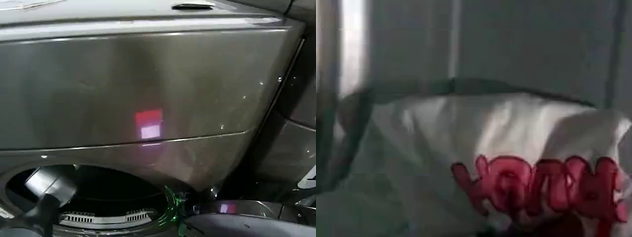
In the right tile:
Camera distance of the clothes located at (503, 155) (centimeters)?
17 centimeters
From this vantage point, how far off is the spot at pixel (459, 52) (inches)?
7 inches
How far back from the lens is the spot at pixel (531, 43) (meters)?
0.19 meters
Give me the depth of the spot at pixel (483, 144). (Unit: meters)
0.17 meters
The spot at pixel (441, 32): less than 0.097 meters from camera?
No
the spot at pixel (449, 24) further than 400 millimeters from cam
No
